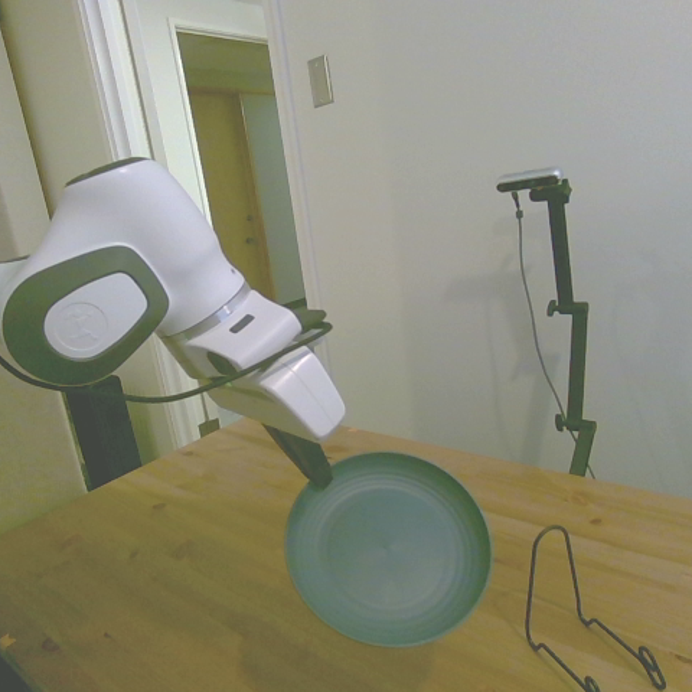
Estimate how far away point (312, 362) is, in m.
0.440
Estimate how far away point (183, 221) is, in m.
0.421
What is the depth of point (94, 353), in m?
0.385
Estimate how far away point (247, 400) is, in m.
0.509
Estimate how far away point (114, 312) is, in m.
0.387
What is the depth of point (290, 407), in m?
0.430
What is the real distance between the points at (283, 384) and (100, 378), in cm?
13.2
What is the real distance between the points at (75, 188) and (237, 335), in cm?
15.3
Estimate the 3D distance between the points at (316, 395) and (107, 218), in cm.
19.9
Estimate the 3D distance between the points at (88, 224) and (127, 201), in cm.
3.1
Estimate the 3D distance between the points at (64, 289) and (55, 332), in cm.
2.9
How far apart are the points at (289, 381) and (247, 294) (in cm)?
8.7
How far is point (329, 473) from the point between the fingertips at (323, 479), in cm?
1.2
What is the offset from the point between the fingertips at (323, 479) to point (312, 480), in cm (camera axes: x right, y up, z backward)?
-1.1, 0.1, 1.0
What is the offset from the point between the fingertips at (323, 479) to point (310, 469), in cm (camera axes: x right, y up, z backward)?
-1.2, 1.6, 2.7
